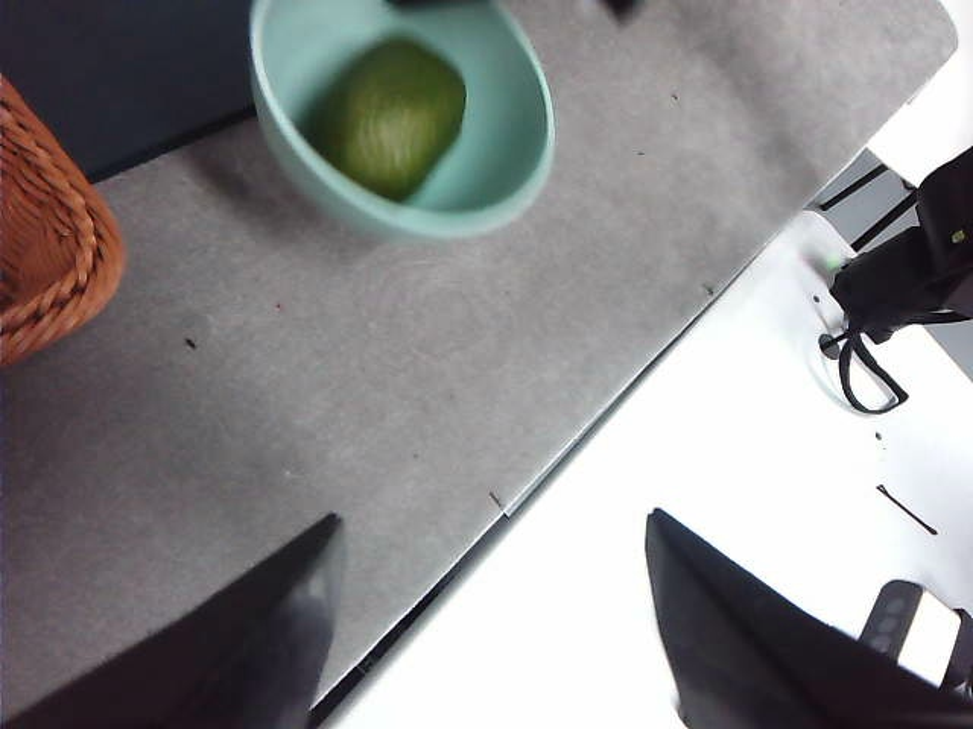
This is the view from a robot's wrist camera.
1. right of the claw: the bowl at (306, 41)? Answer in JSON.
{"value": false}
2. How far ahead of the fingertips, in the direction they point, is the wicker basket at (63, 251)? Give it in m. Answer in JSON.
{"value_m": 0.14}
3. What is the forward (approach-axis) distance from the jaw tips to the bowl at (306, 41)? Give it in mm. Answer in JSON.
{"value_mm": 226}
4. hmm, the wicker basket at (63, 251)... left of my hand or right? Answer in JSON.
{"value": "left"}
